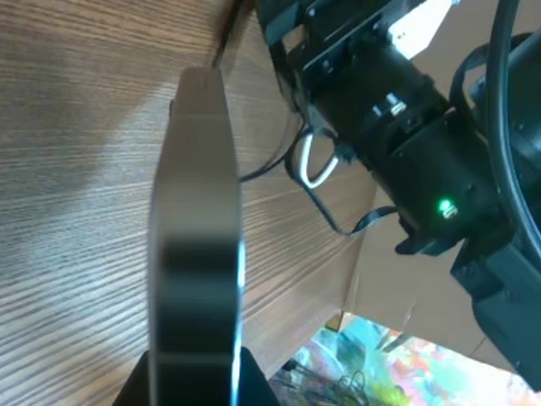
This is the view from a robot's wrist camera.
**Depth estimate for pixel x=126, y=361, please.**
I'd estimate 34.7 cm.

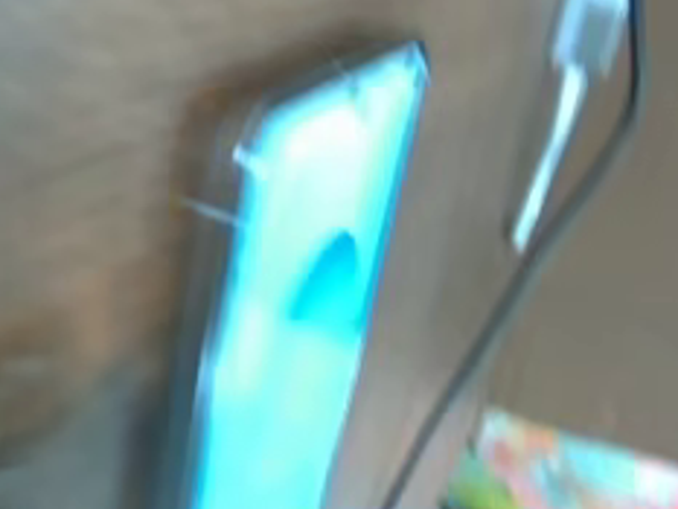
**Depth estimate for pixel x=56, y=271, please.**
I'd estimate 8.7 cm.

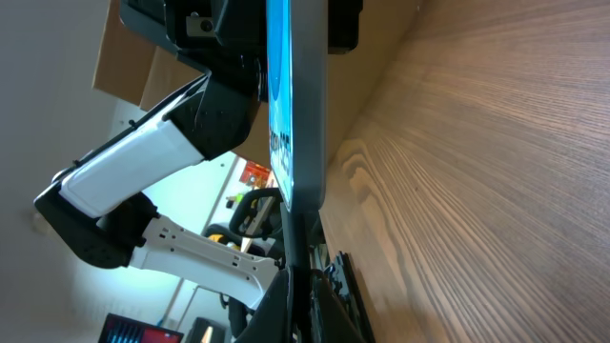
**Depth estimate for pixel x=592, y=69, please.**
I'd estimate 31.7 cm.

